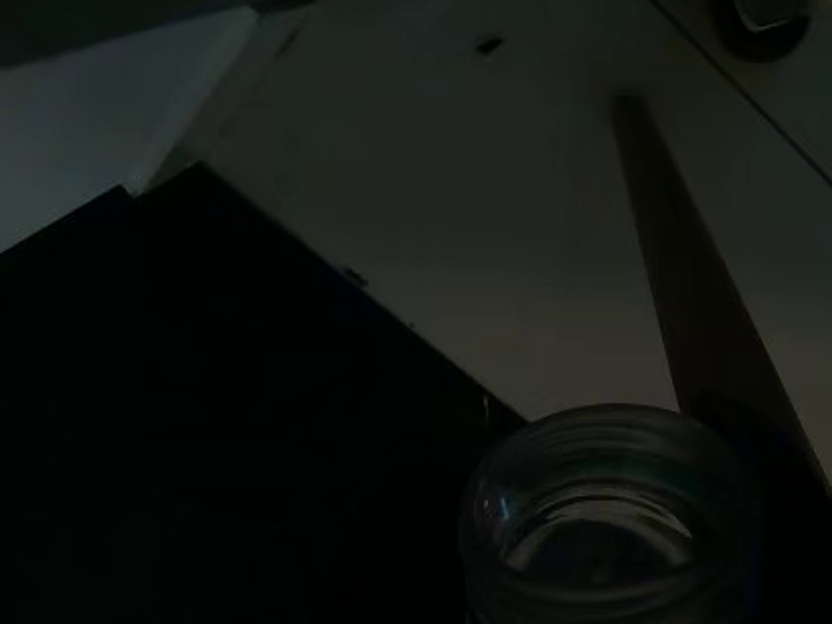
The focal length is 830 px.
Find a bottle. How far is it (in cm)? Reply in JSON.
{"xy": [608, 523], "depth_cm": 8.9}
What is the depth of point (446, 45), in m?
0.572
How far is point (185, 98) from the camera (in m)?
0.534
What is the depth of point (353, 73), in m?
0.587
